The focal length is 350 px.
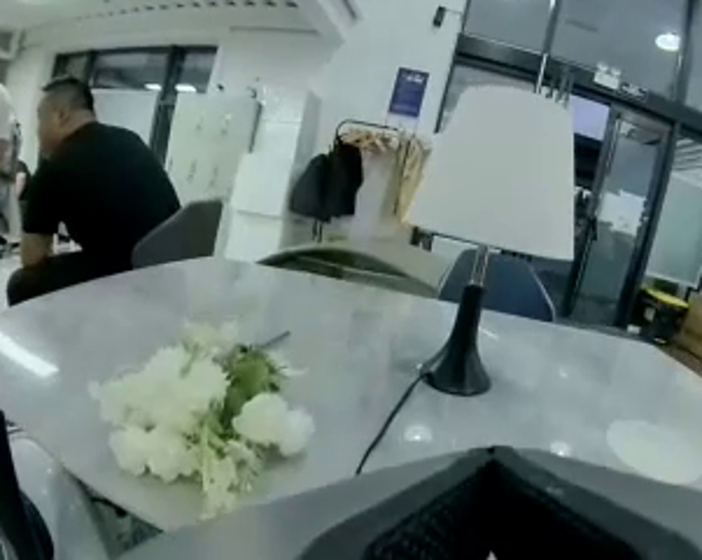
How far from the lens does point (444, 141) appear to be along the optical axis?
36.8 cm

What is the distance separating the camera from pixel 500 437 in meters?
0.332

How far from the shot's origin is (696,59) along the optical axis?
2327mm

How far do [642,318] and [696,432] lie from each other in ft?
12.474

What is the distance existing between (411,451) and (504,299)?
935mm

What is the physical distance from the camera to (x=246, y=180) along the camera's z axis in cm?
324.9

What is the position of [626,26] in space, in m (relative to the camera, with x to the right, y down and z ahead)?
(2.726, -2.875, 2.546)

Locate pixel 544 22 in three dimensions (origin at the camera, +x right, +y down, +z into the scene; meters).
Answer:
(1.792, -2.760, 2.812)

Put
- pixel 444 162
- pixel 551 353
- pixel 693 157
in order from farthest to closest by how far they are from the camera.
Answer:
1. pixel 693 157
2. pixel 551 353
3. pixel 444 162

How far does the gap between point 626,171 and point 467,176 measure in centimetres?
381.7

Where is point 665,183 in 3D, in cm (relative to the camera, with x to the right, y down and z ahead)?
(325.6, -109.4, 269.2)

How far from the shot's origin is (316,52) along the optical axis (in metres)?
3.301

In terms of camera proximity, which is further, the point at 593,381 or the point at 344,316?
the point at 344,316

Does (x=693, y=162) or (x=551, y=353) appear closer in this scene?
(x=551, y=353)

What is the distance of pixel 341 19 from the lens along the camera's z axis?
298.0 centimetres

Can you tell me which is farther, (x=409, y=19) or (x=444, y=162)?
(x=409, y=19)

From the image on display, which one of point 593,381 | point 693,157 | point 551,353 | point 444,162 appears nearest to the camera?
point 444,162

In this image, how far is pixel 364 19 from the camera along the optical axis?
3128mm

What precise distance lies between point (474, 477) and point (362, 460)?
9.04 inches

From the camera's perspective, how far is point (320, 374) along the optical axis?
44.1 cm

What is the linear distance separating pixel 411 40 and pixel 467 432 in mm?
3666

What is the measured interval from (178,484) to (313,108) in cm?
349.6

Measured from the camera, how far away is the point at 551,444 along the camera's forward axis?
0.312m
